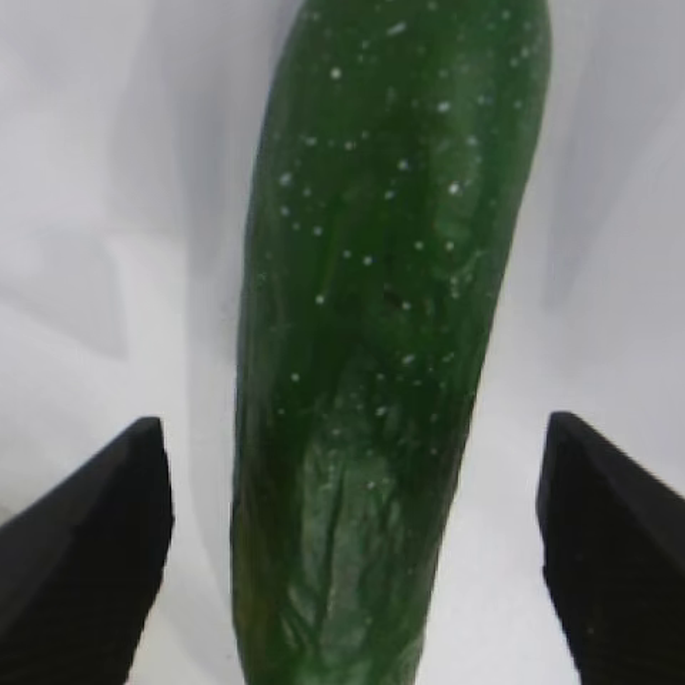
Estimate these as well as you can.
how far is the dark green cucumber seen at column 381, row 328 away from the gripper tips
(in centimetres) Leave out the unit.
3.1
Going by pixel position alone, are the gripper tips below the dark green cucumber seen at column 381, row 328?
yes
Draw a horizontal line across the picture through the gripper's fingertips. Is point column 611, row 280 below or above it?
above
